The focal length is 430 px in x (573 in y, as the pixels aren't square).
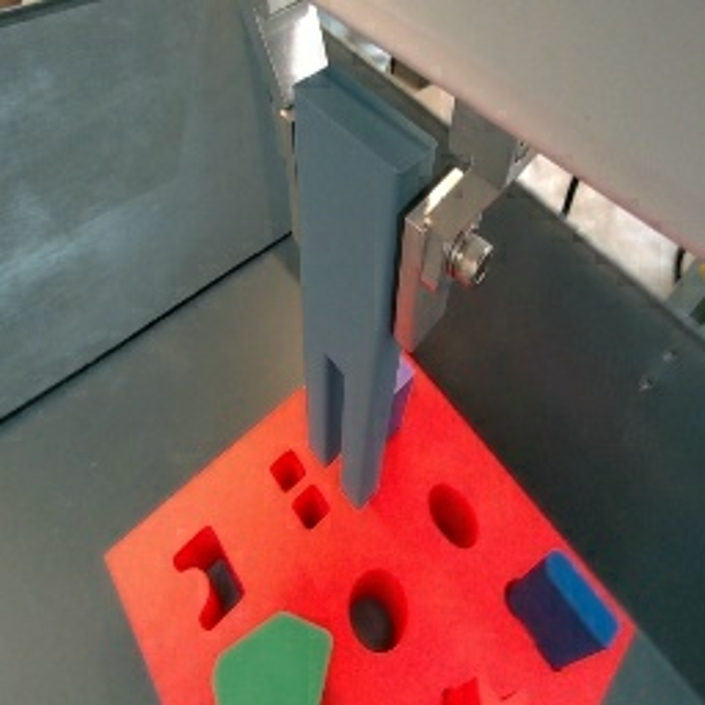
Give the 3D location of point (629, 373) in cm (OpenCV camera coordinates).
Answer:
(18.5, 1.0, 27.7)

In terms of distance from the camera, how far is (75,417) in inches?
13.70

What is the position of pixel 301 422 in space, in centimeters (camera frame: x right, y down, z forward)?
(-3.1, 3.8, 30.7)

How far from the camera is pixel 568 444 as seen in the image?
315 mm

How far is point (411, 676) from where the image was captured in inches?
9.40

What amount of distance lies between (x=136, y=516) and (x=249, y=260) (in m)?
0.215

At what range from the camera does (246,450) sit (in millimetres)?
294

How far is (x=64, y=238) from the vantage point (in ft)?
1.170

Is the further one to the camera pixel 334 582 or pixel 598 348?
pixel 598 348

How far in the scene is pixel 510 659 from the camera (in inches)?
9.73

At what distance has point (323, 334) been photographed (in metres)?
0.163

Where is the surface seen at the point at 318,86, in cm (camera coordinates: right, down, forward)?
(-0.7, -5.4, 11.7)

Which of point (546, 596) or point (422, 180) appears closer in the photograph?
point (422, 180)

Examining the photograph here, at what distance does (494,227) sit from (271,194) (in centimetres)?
23.9

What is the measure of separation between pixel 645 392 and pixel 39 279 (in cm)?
45.3

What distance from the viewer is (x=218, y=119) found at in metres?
0.424

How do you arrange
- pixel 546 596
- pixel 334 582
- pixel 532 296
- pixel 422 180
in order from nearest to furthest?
pixel 422 180 → pixel 546 596 → pixel 334 582 → pixel 532 296

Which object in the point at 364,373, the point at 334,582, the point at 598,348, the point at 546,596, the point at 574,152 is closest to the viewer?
the point at 574,152

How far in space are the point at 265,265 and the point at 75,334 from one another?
177 millimetres

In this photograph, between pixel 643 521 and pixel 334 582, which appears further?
pixel 643 521

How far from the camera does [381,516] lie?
279 mm

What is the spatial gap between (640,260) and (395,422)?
0.703ft

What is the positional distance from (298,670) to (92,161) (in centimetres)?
36.2
